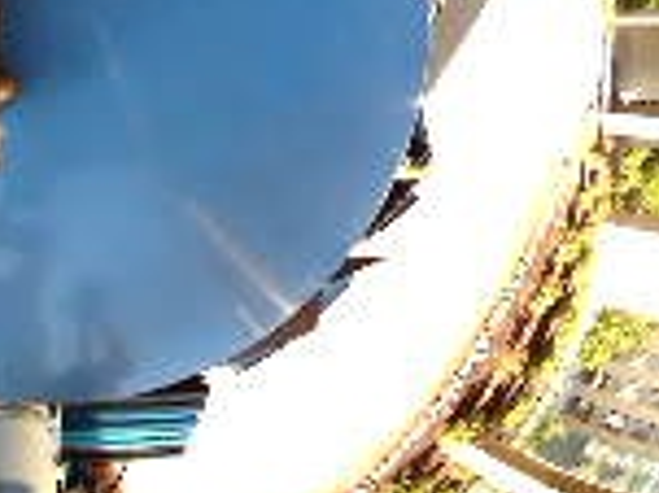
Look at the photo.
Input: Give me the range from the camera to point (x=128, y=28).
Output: around 205 millimetres
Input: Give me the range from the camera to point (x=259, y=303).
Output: around 451 millimetres
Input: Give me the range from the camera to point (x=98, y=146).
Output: around 237 millimetres
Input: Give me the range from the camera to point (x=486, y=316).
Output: around 4804 millimetres
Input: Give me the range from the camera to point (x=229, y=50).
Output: around 278 millimetres
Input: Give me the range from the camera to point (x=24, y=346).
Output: around 268 millimetres
